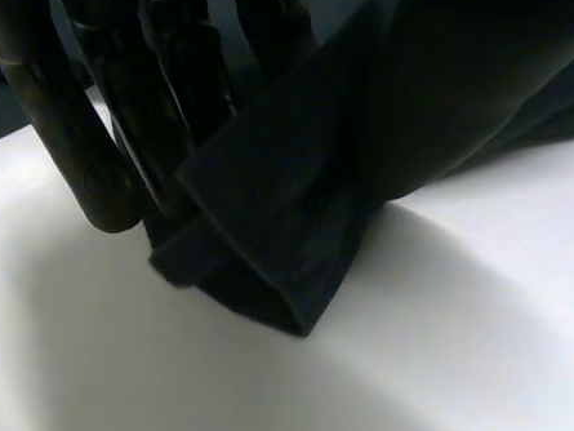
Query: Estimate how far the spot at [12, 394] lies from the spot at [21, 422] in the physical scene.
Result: 0.9cm.
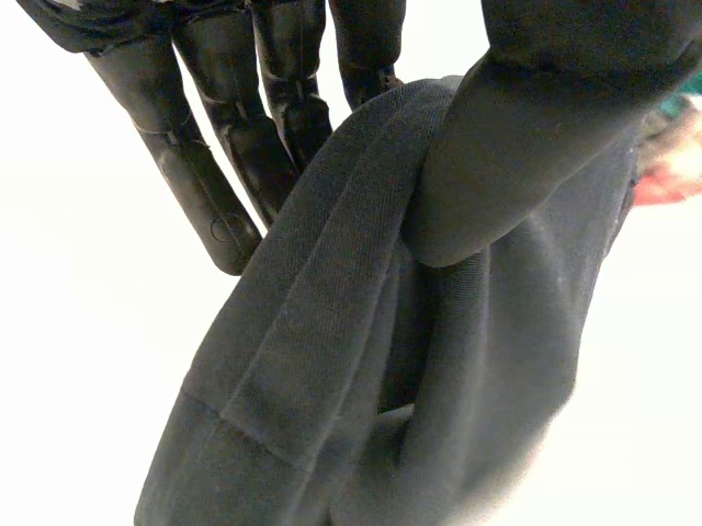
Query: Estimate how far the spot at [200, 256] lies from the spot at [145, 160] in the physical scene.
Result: 15.6cm.
